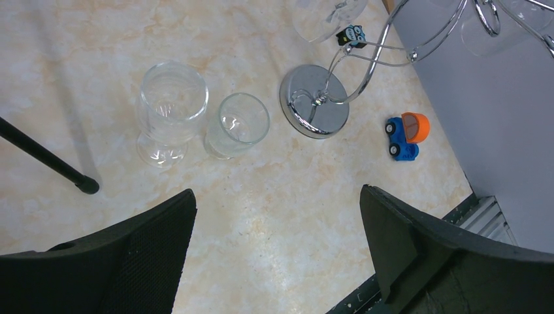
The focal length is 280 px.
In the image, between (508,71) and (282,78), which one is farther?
(508,71)

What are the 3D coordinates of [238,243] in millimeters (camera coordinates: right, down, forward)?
(-64, 128, 422)

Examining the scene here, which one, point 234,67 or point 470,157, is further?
point 470,157

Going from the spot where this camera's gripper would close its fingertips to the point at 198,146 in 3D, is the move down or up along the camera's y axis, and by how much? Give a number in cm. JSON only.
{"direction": "up", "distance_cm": 3.5}

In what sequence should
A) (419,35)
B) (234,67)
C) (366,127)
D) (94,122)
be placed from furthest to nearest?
(419,35)
(366,127)
(234,67)
(94,122)

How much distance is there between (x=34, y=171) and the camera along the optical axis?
0.34 meters

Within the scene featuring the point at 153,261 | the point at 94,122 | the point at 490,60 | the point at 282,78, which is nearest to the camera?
the point at 153,261

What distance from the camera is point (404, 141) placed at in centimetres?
58.8

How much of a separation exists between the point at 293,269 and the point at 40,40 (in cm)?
48.3

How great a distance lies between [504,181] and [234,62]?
0.72 m

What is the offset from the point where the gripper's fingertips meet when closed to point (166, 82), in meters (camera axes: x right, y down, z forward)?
(-0.105, -0.088, 0.109)

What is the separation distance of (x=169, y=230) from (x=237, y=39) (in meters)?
0.47

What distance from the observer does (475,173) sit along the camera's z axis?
75.0cm

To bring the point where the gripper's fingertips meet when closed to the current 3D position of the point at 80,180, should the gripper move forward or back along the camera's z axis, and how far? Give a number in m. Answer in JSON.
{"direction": "forward", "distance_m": 0.180}

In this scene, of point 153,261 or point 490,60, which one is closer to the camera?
point 153,261

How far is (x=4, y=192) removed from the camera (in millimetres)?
320

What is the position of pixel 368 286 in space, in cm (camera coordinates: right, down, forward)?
(15.7, 23.4, 50.7)

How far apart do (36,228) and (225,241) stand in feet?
0.74

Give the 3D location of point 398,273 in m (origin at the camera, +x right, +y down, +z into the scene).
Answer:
(0.043, 0.042, 0.102)

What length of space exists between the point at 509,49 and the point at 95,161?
81.5cm

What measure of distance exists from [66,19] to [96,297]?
474 millimetres

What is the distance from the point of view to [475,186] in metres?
0.76

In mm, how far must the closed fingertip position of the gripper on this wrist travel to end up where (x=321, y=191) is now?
368

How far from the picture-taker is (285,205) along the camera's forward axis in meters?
0.47

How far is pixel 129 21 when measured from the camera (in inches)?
16.96

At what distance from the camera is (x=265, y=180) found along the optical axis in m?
0.47

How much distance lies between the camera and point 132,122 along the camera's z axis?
398 mm
